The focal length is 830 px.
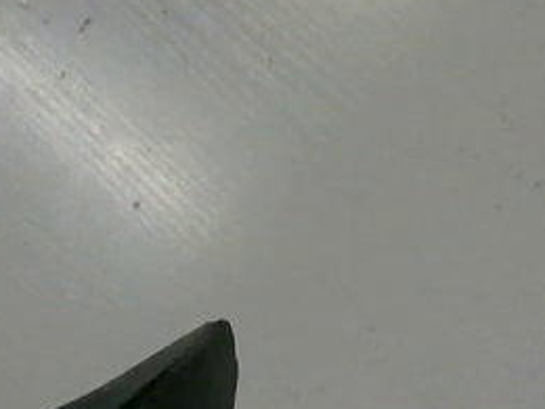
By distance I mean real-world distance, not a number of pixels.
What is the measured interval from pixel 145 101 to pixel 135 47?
0.072 feet

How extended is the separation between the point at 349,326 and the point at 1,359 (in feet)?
0.49

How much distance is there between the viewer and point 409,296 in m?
0.33

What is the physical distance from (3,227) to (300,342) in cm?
13.3

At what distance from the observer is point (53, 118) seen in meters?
0.36

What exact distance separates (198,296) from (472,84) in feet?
0.46

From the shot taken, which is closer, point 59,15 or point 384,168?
point 384,168

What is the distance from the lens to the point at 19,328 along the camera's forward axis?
0.37 meters

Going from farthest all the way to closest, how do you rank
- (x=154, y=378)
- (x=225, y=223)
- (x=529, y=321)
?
1. (x=225, y=223)
2. (x=529, y=321)
3. (x=154, y=378)

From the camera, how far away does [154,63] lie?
1.138 feet

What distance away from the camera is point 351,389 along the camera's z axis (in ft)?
1.09

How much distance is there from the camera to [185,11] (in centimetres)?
34.3

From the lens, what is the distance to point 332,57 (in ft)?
1.08

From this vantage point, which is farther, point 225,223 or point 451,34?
point 225,223

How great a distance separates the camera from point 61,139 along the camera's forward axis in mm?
358

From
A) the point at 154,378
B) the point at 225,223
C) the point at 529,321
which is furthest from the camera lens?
the point at 225,223

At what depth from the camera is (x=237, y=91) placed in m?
0.34

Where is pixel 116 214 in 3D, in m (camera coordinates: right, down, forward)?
(-0.062, 0.005, 0.354)

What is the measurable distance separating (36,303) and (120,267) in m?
0.04

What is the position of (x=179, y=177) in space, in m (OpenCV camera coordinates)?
(-0.036, -0.011, 0.346)

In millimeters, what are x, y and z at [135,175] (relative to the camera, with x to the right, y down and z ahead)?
(-54, -12, 351)

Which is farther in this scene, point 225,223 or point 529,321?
point 225,223
